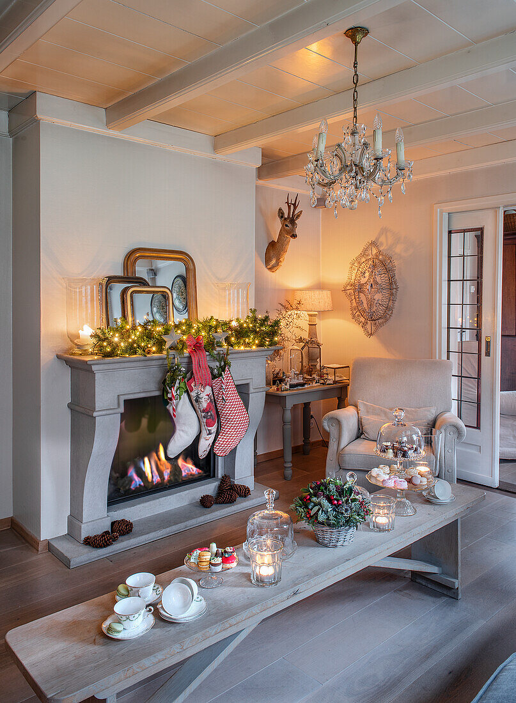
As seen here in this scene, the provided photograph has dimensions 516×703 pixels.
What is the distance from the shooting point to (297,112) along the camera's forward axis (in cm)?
317

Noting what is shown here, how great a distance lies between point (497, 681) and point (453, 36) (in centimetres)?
243

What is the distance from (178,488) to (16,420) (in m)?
1.14

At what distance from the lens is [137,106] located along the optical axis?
9.50 ft

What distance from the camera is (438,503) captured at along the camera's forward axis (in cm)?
254

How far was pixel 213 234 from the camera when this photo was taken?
3.85 metres

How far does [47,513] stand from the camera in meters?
3.12

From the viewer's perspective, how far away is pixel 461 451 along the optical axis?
4398 mm

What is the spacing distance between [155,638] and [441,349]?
3.55 meters

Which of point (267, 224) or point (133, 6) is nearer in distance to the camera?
point (133, 6)

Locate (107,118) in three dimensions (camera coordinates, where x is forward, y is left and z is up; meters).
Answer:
(3.17, 0.90, 1.40)

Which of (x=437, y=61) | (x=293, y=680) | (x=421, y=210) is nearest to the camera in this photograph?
(x=293, y=680)

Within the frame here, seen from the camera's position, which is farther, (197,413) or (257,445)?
(257,445)

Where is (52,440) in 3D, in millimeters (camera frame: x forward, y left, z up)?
(3129, 1223, -530)

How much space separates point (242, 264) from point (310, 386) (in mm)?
1282

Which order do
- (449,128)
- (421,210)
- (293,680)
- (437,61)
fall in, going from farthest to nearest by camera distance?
(421,210) > (449,128) > (437,61) > (293,680)

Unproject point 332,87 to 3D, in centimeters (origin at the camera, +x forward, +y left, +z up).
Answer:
(286, -40, 143)

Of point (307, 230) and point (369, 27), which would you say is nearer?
point (369, 27)

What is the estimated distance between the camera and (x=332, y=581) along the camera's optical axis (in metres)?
1.95

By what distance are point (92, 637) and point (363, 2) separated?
7.38 feet

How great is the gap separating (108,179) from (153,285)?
2.30 feet

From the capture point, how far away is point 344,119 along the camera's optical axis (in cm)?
348

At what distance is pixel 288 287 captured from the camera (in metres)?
5.02
